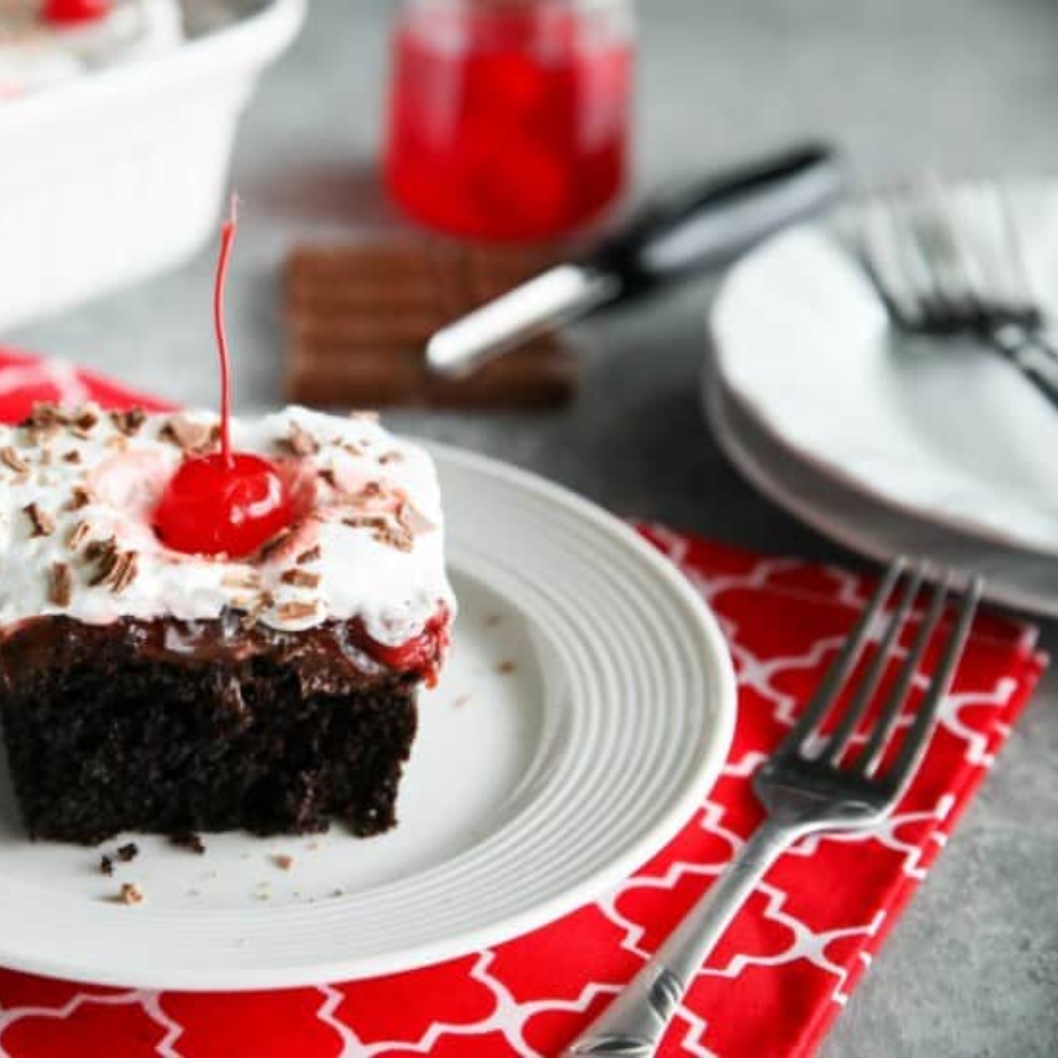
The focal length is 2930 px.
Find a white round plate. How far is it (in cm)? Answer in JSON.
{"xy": [476, 797], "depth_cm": 53.5}
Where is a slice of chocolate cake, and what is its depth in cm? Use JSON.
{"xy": [212, 626], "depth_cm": 51.1}
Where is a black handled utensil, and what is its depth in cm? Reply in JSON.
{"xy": [649, 251], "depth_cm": 73.3}
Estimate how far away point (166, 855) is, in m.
0.52
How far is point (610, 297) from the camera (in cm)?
72.9
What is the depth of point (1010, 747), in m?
0.57
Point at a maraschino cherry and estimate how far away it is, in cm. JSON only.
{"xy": [224, 478], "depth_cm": 52.4}
